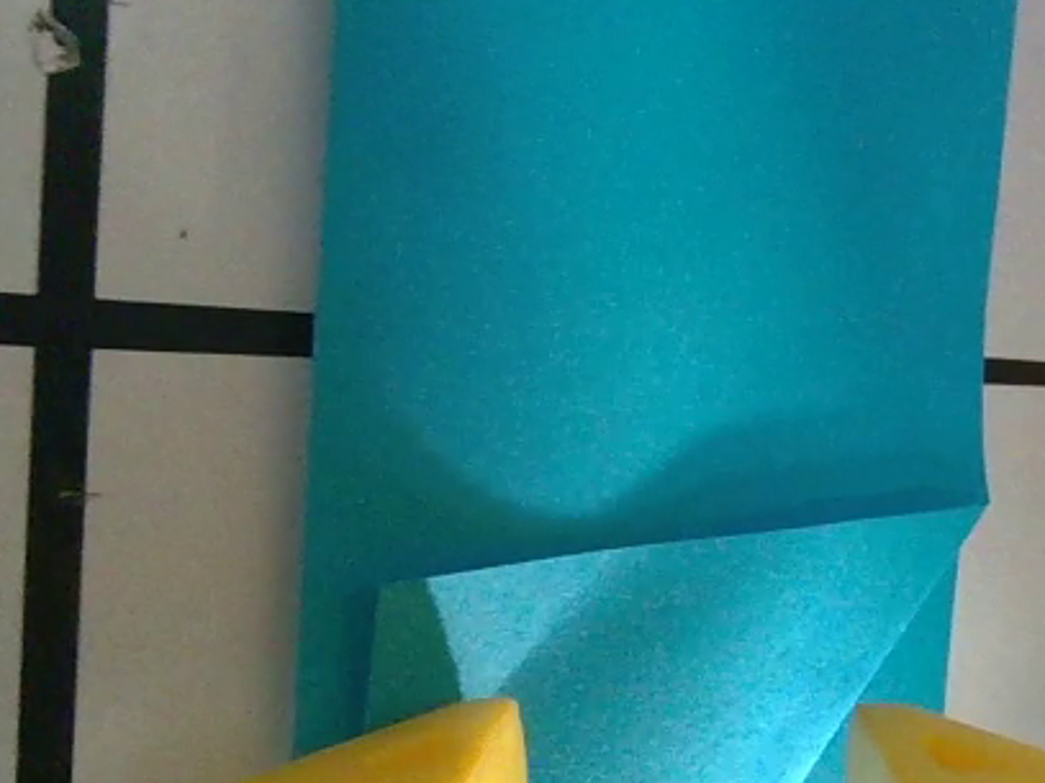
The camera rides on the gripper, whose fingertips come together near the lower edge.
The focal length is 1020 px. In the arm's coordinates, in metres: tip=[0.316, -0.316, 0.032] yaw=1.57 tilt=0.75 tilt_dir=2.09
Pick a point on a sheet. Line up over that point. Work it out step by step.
Sheet: pixel (661, 196)
Where the gripper would land: (594, 699)
Error right in the image: about 0.012 m
Error up in the image: about 0.052 m
Image right, in the arm's axes = (cos(yaw), sin(yaw)) = (cos(1.57), sin(1.57)) = (0.001, 1.000)
Image up, in the arm's axes = (-sin(yaw), cos(yaw)) = (-1.000, 0.001)
Move = error right * image right + error up * image up = 0.012 * (0.001, 1.000) + 0.052 * (-1.000, 0.001) = (-0.052, 0.012) m
Target = tip + move = (0.316, -0.316) + (-0.052, 0.012) = (0.264, -0.304) m
Length of the move = sqrt((-0.052)^2 + 0.012^2) = 0.053 m
Lined up before moving (within 0.02 m)? 0.053 >= 0.02, so no
